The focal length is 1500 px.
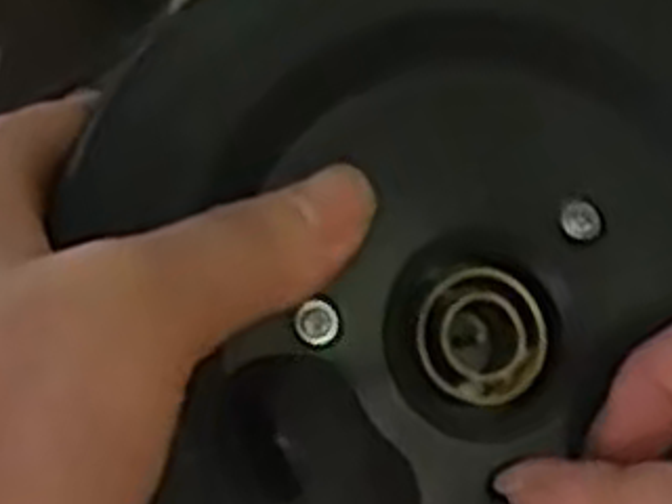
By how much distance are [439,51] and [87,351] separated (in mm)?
95

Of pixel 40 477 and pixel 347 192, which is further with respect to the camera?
pixel 347 192

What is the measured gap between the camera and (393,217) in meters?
0.26

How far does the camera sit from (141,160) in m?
0.24

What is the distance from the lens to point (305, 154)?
25.6 cm

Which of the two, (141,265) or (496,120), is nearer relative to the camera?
(141,265)

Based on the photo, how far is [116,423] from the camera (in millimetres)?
203

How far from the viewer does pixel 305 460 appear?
0.24 meters

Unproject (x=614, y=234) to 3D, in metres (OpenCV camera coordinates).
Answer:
(0.050, -0.003, 0.271)

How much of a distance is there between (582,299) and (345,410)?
50 millimetres

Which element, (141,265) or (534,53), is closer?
(141,265)

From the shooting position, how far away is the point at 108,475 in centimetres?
20.2

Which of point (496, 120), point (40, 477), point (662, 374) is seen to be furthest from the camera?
point (496, 120)

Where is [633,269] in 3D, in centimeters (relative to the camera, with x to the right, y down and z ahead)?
(5.4, 0.3, 27.1)

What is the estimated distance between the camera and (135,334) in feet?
0.68

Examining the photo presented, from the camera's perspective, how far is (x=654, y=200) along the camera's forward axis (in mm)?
271

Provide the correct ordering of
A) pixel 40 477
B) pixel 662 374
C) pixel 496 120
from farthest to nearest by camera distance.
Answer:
pixel 496 120, pixel 662 374, pixel 40 477

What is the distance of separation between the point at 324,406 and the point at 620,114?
76 mm

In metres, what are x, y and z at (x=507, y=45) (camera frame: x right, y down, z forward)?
(0.030, -0.036, 0.267)

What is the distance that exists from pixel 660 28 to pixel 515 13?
29 mm

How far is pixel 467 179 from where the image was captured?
26.7cm

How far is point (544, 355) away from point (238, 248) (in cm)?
6.8

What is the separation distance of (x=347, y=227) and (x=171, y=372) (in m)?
0.05
